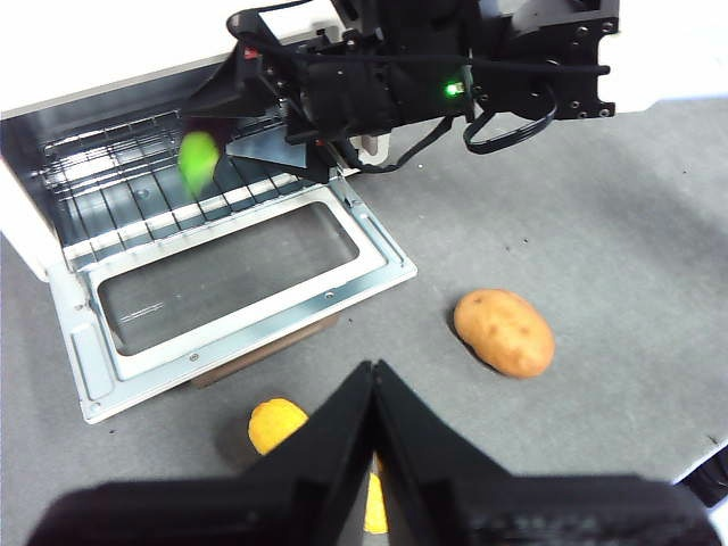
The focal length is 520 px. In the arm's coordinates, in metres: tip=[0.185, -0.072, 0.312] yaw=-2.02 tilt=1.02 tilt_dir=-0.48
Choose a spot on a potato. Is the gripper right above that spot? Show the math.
Potato: pixel (506, 332)
Where the gripper would land: below the image
Offset right in the image ≈ 0.121 m
Offset up in the image ≈ 0.174 m
Image right, in the arm's axes = (cos(yaw), sin(yaw)) = (cos(-2.02), sin(-2.02)) = (-0.434, -0.901)
Image up, in the arm's axes = (-sin(yaw), cos(yaw)) = (0.901, -0.434)
Move = offset right × image right + offset up × image up = 0.121 × (-0.434, -0.901) + 0.174 × (0.901, -0.434) = (0.104, -0.185) m
Goal = tip + move = (0.185, -0.072) + (0.104, -0.185) = (0.289, -0.257) m
Length of the move = √(0.104² + (-0.185)²) = 0.212 m
Lined up (within 0.02 m)? 0.212 ≥ 0.02, so no
